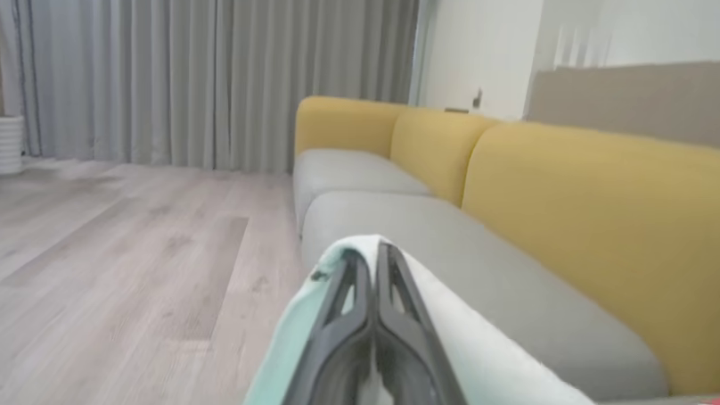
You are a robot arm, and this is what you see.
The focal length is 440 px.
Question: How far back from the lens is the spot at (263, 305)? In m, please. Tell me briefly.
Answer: The camera is 1.43 meters from the spot at (263, 305).

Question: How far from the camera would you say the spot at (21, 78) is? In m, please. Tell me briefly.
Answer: Approximately 3.22 meters.

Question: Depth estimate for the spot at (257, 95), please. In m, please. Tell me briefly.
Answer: Around 3.52 meters.

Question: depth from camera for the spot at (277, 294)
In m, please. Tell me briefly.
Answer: 1.52 meters, roughly.

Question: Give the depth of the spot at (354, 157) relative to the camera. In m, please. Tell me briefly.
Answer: Roughly 2.44 meters from the viewpoint.

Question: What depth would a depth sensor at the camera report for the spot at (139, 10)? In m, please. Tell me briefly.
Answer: 3.25 meters.

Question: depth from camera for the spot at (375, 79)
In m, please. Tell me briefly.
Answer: Its depth is about 3.65 meters.

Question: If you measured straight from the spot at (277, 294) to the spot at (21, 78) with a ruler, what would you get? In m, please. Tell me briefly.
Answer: It's about 3.04 meters.

